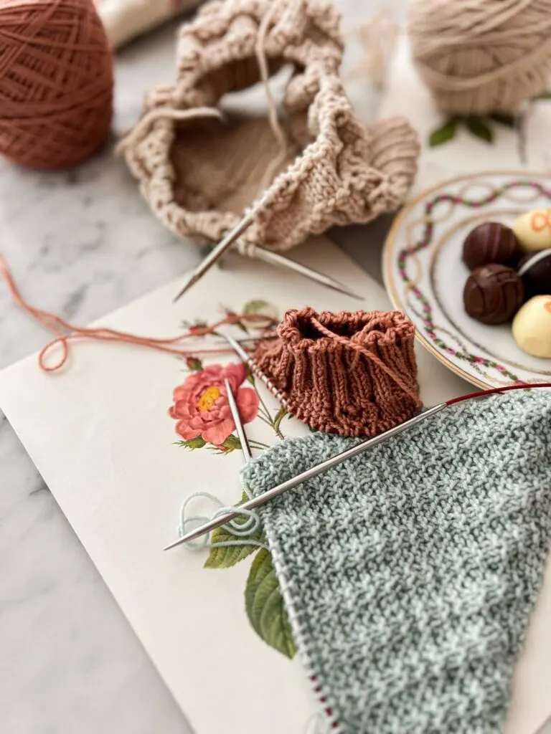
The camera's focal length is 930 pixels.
Input: How wide should I open the fingers to get around the dark chocolate truffle at (491, 246)? Round it. Use a full sentence.
Output: Measured across, the dark chocolate truffle at (491, 246) comes to 1 inch.
Input: width check, the rust-colored knitted sock vs 1.3 inches: is it wider
Write 1 for yes and 0 for no.
Output: 1
